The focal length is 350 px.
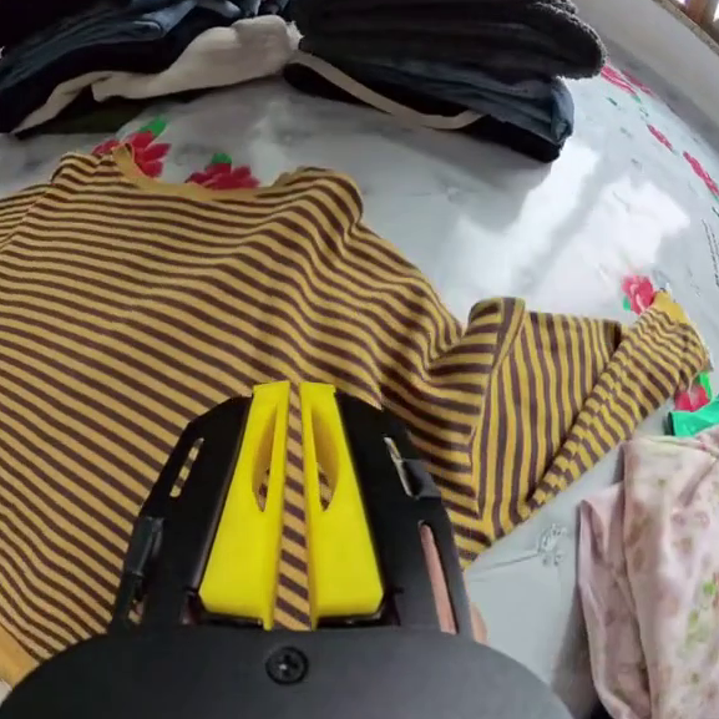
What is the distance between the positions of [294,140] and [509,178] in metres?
0.24

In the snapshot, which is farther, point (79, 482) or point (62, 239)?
point (62, 239)

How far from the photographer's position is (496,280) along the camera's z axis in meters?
0.30

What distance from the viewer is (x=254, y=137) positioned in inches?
13.47

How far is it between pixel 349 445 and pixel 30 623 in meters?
0.30

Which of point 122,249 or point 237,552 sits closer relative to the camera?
point 237,552

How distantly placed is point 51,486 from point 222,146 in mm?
382

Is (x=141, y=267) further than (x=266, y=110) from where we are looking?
No

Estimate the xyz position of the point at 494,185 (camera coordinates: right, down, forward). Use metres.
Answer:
(0.153, -0.187, 0.351)

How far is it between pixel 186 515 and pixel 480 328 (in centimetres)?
20.2

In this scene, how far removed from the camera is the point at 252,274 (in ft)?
0.83

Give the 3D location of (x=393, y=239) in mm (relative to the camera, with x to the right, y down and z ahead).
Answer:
(32, -103, 300)

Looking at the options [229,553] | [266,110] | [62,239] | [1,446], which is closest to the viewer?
[229,553]

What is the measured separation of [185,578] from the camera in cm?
5.1

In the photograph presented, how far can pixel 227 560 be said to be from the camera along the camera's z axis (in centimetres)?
5.8

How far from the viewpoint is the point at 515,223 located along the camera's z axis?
0.33 meters

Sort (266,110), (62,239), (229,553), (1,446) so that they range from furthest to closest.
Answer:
(266,110), (62,239), (1,446), (229,553)

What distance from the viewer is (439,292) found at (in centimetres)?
28.4

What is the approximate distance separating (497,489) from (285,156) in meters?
0.36

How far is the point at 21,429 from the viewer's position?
0.19m

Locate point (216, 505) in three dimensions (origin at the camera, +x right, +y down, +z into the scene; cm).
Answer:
(-3.1, 3.2, 6.8)

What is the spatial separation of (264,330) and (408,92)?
354 mm

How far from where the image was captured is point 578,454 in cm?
23.0
